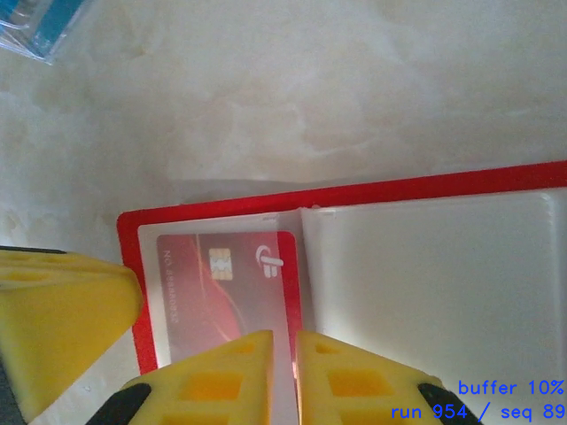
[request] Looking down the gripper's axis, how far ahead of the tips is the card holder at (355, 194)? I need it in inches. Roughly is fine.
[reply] 1
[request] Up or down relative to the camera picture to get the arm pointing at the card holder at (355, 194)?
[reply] up
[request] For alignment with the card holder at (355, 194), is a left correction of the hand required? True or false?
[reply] False.
